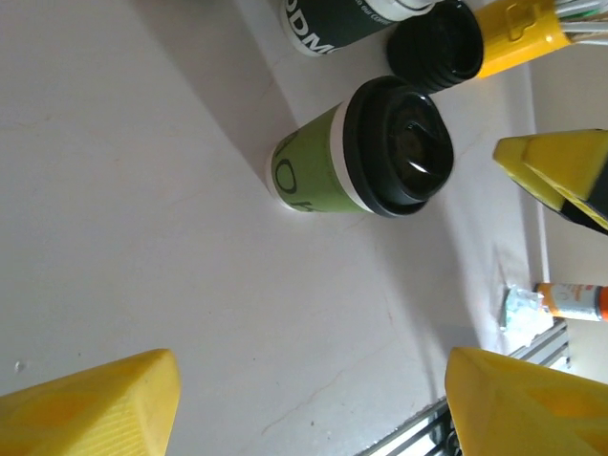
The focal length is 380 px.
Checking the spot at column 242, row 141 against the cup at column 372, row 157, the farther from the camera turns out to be the spot at column 242, row 141.
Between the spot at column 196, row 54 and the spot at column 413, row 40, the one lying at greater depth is the spot at column 413, row 40.
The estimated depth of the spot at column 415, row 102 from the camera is 23.1cm.
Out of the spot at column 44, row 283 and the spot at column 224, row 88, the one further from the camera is the spot at column 224, row 88.
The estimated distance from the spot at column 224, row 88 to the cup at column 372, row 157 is 14.3cm.
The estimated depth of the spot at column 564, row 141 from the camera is 19.4cm.
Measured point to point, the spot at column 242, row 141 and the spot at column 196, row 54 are 7.1cm apart.
